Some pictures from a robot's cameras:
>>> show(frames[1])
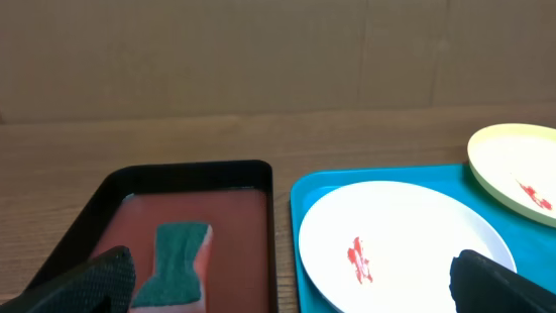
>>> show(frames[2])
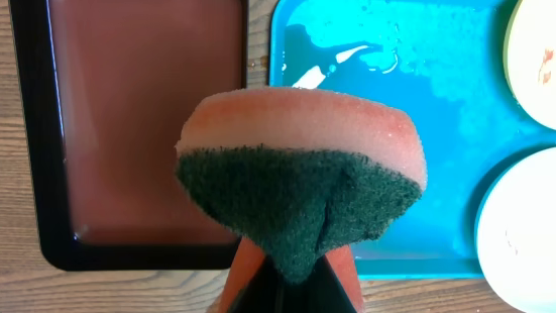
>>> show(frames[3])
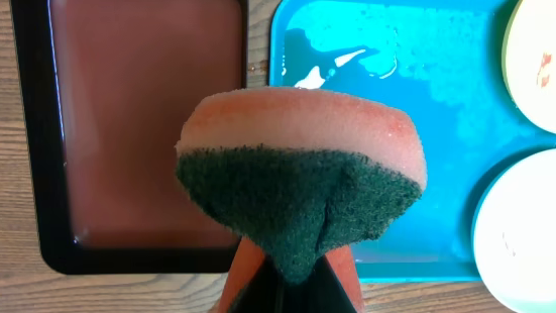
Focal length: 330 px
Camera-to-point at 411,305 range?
0.383 metres.
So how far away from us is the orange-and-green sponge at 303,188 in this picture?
0.065 metres.
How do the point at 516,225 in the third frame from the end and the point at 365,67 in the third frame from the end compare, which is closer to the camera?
The point at 516,225 in the third frame from the end.
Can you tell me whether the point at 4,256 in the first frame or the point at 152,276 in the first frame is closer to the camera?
The point at 152,276 in the first frame.
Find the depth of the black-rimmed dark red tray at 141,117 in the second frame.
0.323 metres.
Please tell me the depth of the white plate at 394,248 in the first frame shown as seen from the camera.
0.314 metres.
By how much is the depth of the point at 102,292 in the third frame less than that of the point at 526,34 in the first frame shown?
0.202 metres.
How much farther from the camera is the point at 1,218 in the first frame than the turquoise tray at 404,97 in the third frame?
0.061 metres.
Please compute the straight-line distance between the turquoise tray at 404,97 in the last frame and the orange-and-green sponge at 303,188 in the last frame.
0.298 metres.
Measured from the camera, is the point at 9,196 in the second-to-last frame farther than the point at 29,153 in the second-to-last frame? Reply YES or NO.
YES.
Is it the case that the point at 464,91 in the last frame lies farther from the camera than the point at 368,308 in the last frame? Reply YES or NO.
NO.
